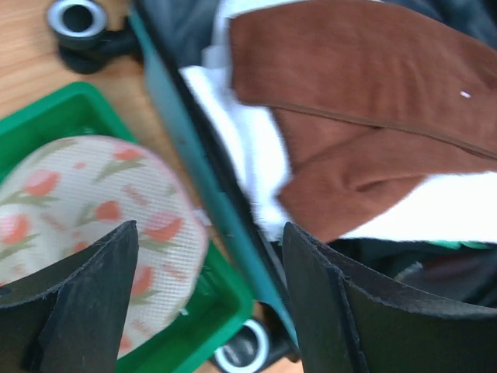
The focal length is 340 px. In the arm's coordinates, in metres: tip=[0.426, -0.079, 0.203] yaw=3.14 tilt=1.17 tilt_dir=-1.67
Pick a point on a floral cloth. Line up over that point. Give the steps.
Floral cloth: pixel (72, 203)
Spot straight below the gripper: (188, 243)
Error right in the image ≈ -0.071 m
Error up in the image ≈ 0.024 m
Image right, in the arm's axes = (cos(yaw), sin(yaw)) = (cos(3.14), sin(3.14)) = (-1.000, 0.002)
Image up, in the arm's axes = (-sin(yaw), cos(yaw)) = (-0.002, -1.000)
Move = error right · image right + error up · image up = -0.071 · (-1.000, 0.002) + 0.024 · (-0.002, -1.000) = (0.071, -0.024) m
Target = tip + move = (0.426, -0.079) + (0.071, -0.024) = (0.497, -0.103) m
Distance to move = √(0.071² + (-0.024)²) = 0.075 m
Lined up to begin with (within 0.02 m)? 0.075 ≥ 0.02, so no
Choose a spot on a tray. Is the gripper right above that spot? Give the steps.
Tray: pixel (204, 326)
Spot straight below the gripper: (188, 243)
Error right in the image ≈ 0.032 m
Error up in the image ≈ -0.060 m
Image right, in the arm's axes = (cos(yaw), sin(yaw)) = (cos(3.14), sin(3.14)) = (-1.000, 0.002)
Image up, in the arm's axes = (-sin(yaw), cos(yaw)) = (-0.002, -1.000)
Move = error right · image right + error up · image up = 0.032 · (-1.000, 0.002) + (-0.060) · (-0.002, -1.000) = (-0.032, 0.060) m
Target = tip + move = (0.426, -0.079) + (-0.032, 0.060) = (0.394, -0.019) m
Distance to move = √((-0.032)² + 0.060²) = 0.068 m
Lined up (within 0.02 m)? 0.068 ≥ 0.02, so no
